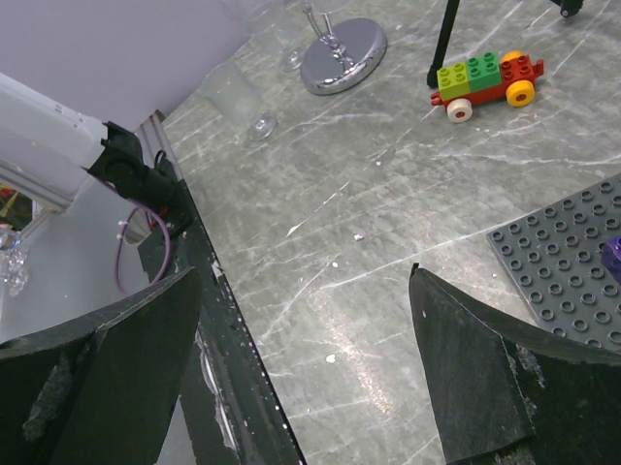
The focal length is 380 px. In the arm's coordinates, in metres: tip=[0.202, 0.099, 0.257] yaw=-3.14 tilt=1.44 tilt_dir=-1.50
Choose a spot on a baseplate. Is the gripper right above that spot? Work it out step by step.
Baseplate: at (548, 251)
Spot straight below the gripper: (443, 380)
Gap right in the picture ≈ 0.108 m
Gap up in the picture ≈ 0.093 m
Picture right, in the arm's axes = (cos(yaw), sin(yaw)) = (cos(-3.14), sin(-3.14)) = (-1.000, -0.002)
Picture up, in the arm's axes = (-sin(yaw), cos(yaw)) = (0.002, -1.000)
Move = gap right × picture right + gap up × picture up = 0.108 × (-1.000, -0.002) + 0.093 × (0.002, -1.000) = (-0.108, -0.093) m
Target = tip + move = (0.202, 0.099) + (-0.108, -0.093) = (0.094, 0.006) m
Distance to move = √((-0.108)² + (-0.093)²) = 0.143 m
Lined up (within 0.02 m)? 0.143 ≥ 0.02, so no
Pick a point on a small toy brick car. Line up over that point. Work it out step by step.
Small toy brick car: at (475, 81)
Spot straight below the gripper: (443, 380)
Gap right in the picture ≈ 0.093 m
Gap up in the picture ≈ 0.295 m
Picture right, in the arm's axes = (cos(yaw), sin(yaw)) = (cos(-3.14), sin(-3.14)) = (-1.000, -0.002)
Picture up, in the arm's axes = (-sin(yaw), cos(yaw)) = (0.002, -1.000)
Move = gap right × picture right + gap up × picture up = 0.093 × (-1.000, -0.002) + 0.295 × (0.002, -1.000) = (-0.092, -0.295) m
Target = tip + move = (0.202, 0.099) + (-0.092, -0.295) = (0.110, -0.196) m
Distance to move = √((-0.092)² + (-0.295)²) = 0.309 m
Lined up to begin with (within 0.02 m)? 0.309 ≥ 0.02, so no
